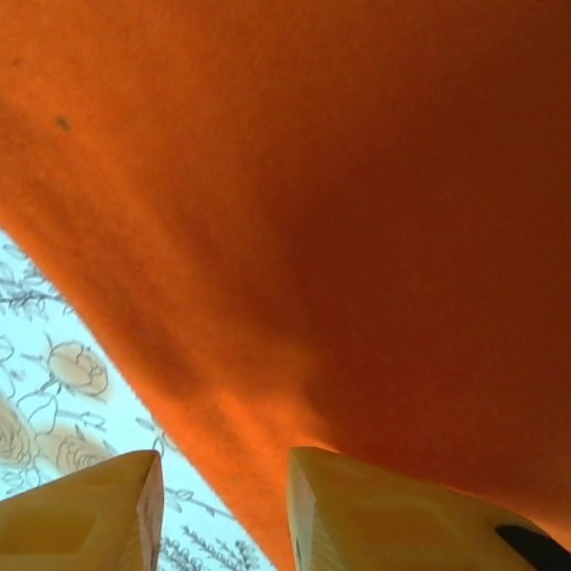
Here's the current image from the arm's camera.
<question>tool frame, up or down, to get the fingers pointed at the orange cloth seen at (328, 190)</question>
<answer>It's up.</answer>
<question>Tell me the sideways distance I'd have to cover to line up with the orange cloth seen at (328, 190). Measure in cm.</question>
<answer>I'd say 1.6 centimeters right.</answer>
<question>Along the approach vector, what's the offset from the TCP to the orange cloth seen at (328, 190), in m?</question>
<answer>Estimated 0.007 meters.</answer>
